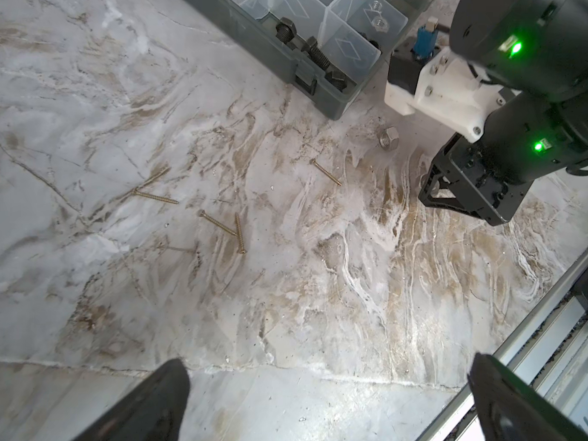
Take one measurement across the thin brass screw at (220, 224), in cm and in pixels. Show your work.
Real size ~ 4.0 cm
Endpoints: (199, 212), (236, 234)
Size in the image = sqrt((236 - 199)**2 + (234 - 212)**2) = 43 px
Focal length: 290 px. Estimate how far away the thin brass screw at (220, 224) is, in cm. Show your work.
Depth = focal length * real size / size in the image = 290 * 4.0 / 43 = 27.0 cm
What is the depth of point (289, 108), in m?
0.330
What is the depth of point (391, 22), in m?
0.343
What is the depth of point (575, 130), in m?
0.164
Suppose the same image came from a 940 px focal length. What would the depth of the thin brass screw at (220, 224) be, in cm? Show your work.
Depth = focal length * real size / size in the image = 940 * 4.0 / 43 = 87.4 cm
